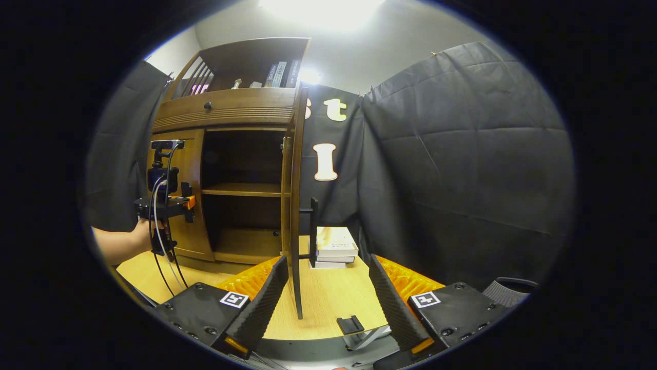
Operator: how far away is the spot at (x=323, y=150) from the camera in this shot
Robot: 126.3 cm
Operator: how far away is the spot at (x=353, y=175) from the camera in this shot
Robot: 129.0 cm
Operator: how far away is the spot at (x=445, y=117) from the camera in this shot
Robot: 52.8 cm
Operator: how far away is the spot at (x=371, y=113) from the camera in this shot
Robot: 116.0 cm
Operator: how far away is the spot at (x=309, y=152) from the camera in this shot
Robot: 123.6 cm
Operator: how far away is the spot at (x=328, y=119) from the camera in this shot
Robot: 129.2 cm
